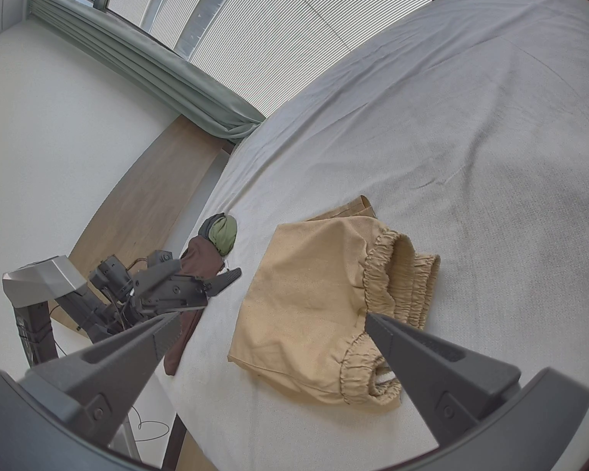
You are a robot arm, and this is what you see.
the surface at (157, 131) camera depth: 1008 mm
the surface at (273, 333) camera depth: 229 mm
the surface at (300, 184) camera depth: 441 mm
